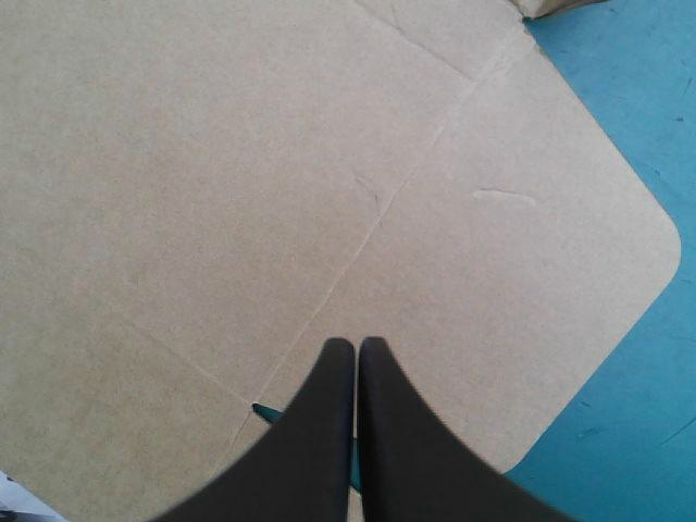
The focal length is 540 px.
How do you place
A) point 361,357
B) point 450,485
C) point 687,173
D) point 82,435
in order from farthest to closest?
1. point 82,435
2. point 687,173
3. point 361,357
4. point 450,485

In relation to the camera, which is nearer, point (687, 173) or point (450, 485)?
point (450, 485)

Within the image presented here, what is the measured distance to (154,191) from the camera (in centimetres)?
21.6

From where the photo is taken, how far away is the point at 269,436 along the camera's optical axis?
8.0cm

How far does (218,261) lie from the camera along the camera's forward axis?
21.7cm

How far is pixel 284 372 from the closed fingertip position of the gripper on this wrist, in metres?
0.103

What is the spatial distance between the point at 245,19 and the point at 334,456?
174 mm

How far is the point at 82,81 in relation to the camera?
0.213m

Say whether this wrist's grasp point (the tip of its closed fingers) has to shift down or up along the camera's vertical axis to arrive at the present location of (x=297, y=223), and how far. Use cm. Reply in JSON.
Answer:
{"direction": "up", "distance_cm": 3.7}

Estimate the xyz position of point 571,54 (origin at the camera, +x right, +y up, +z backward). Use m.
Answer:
(0.079, 0.064, -0.191)

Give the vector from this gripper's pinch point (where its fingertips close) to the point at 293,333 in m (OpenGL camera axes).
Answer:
(-0.023, -0.007, -0.094)

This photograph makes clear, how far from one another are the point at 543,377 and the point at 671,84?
4.54 inches

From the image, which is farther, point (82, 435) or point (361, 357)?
point (82, 435)

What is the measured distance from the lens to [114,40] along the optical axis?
21.0cm

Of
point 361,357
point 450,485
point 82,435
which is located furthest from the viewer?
point 82,435

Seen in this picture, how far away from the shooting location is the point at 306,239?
21.1cm

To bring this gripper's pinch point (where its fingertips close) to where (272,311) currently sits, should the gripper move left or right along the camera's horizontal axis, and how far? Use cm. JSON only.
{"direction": "left", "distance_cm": 3.1}

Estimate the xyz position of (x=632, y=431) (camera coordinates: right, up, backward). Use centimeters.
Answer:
(10.8, -7.4, -20.6)

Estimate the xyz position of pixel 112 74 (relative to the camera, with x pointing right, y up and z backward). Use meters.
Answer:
(-0.092, 0.063, -0.212)

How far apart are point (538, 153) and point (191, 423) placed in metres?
0.176

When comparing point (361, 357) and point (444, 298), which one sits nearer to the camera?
point (361, 357)

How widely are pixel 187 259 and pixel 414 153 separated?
10.0 cm

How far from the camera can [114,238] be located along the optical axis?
221mm

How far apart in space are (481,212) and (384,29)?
7.6 centimetres

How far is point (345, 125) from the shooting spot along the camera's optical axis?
20.4 cm

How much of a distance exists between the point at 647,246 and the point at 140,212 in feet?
0.637

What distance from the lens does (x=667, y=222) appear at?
0.643ft
